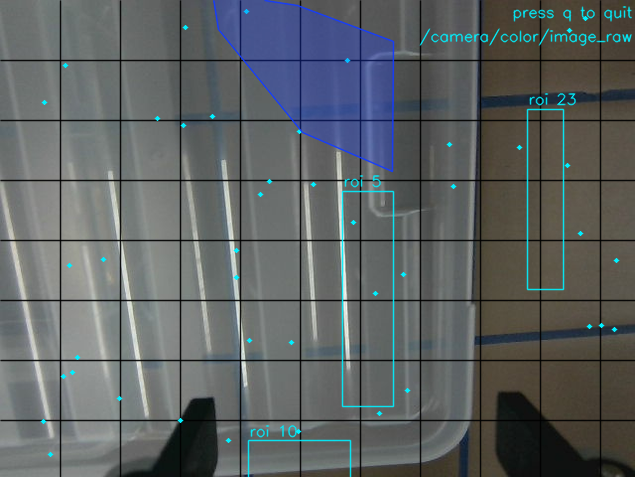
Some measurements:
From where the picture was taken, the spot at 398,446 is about 11.2 in away.
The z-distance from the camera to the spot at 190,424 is 5.0 in.
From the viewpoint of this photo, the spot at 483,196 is 17.7 in away.
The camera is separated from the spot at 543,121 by 17.0 in.
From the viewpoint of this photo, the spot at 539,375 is 19.5 in away.
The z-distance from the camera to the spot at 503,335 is 19.1 in.
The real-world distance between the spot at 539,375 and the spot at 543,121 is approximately 10.5 in.
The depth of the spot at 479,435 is 20.2 in.
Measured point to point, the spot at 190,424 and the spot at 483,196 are 15.2 in apart.
